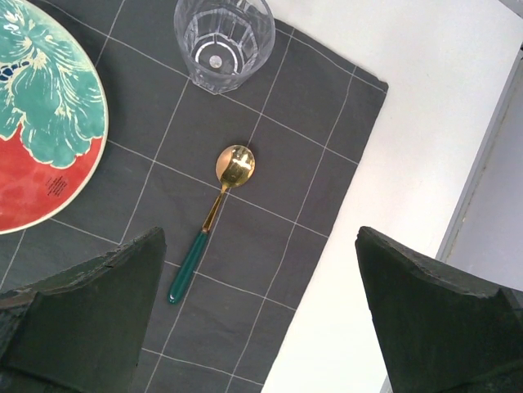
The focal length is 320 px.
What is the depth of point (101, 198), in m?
0.33
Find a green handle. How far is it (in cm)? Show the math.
Position in the image: (181, 284)
Edges: (171, 303), (206, 233)
Span in pixels = sqrt((206 - 171)**2 + (303 - 233)**2) = 78 px
Actual span ~ 8.5 cm
Distance = focal length * actual span / span in pixels = 320 * 8.5 / 78 = 34.9 cm
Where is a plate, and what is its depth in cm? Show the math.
Position in the image: (53, 102)
Edges: (53, 20), (53, 214)
Span in pixels = 214 - 20 = 194 px
Actual span ~ 17.6 cm
Distance = focal length * actual span / span in pixels = 320 * 17.6 / 194 = 29.0 cm
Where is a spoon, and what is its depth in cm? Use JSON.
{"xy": [234, 164], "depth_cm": 33.9}
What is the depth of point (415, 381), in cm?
9.4
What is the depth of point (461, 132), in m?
0.43
